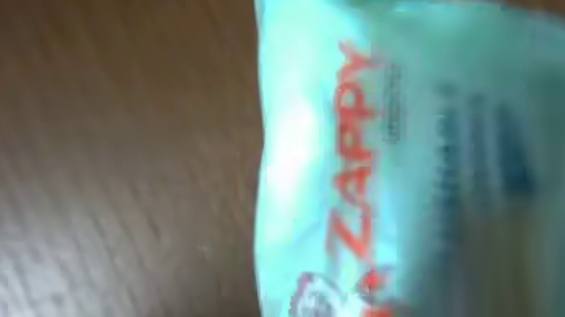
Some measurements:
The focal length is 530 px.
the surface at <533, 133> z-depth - 3.1 inches.
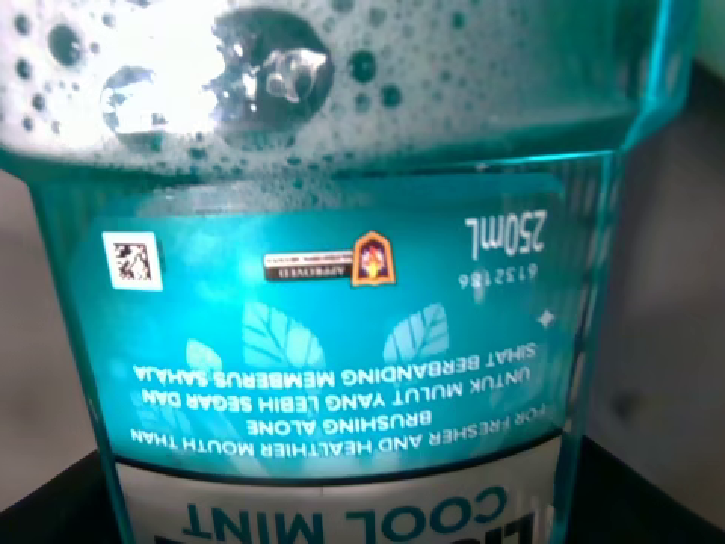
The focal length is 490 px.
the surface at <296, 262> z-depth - 1.8 inches.
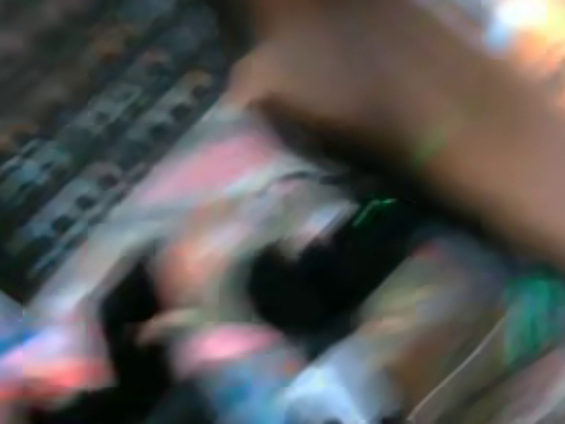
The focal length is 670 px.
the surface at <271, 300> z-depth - 19.0 inches.
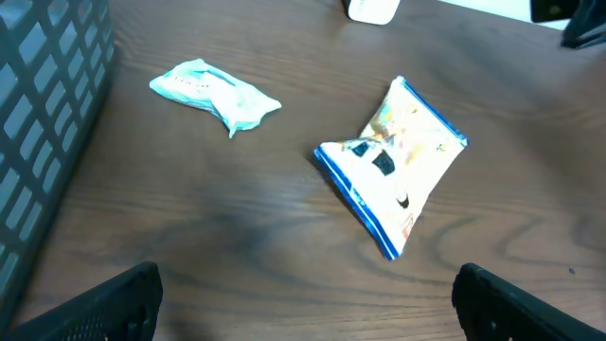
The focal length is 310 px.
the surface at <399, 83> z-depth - 16.9 inches.
